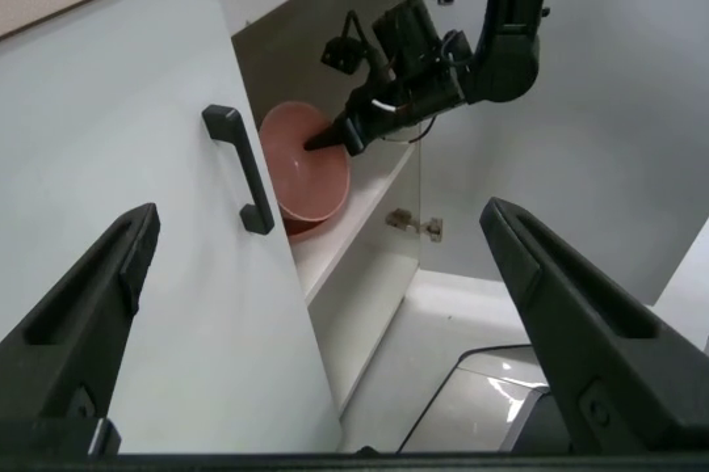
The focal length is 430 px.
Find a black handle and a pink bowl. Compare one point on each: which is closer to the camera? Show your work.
Black handle: pixel (222, 117), depth ≈ 25.3 cm
Pink bowl: pixel (310, 172), depth ≈ 55.3 cm
Comparison: 25.3 < 55.3
Closer: black handle
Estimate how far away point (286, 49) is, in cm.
67.2
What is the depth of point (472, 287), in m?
0.920
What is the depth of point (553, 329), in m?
0.099
